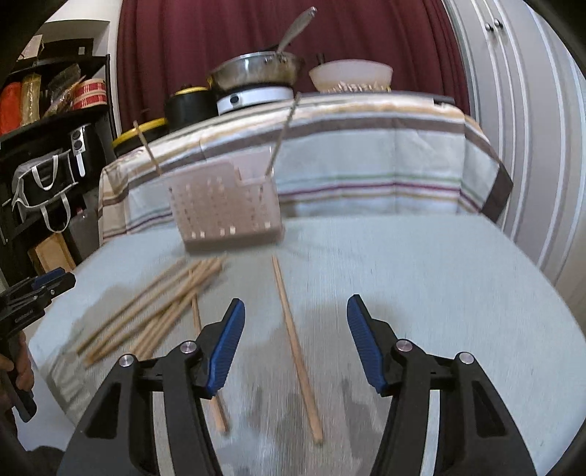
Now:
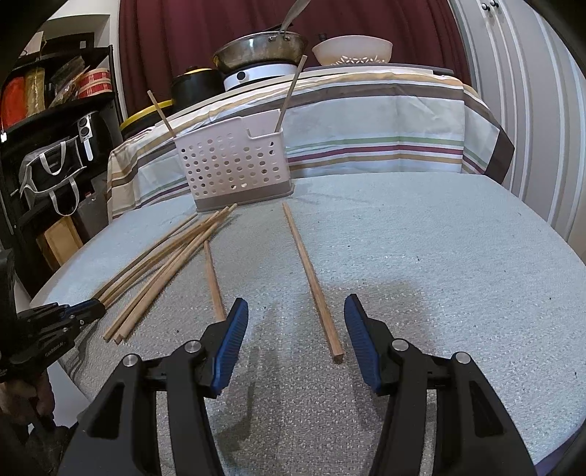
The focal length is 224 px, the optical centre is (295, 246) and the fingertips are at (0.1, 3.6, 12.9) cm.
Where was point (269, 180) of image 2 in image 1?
[258, 226]
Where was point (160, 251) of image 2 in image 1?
[148, 302]
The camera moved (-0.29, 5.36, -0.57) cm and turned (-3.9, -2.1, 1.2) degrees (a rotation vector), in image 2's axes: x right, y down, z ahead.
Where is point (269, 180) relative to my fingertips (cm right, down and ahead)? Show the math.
Match in image 1: (258, 226)
Lens distortion: too large to triangulate
Estimated depth ≈ 35.2 cm
Right of the camera ≈ -4.3 cm
Down from the camera ≈ -10.8 cm
From the fingertips = (right, down, depth) - fingertips = (-4.3, -10.8, 35.2) - (0.1, 3.6, 12.9) = (-4.4, -14.4, 22.3) cm
Is that point where the fingertips would close? no
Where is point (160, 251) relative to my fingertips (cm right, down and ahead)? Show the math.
Match in image 1: (148, 302)
Lens distortion: too large to triangulate
Estimated depth ≈ 26.8 cm
Right of the camera ≈ -18.5 cm
Down from the camera ≈ 0.7 cm
From the fingertips = (right, down, depth) - fingertips = (-18.5, 0.7, 26.8) - (0.1, 3.6, 12.9) = (-18.6, -2.9, 13.9) cm
Is that point where the fingertips would close? no
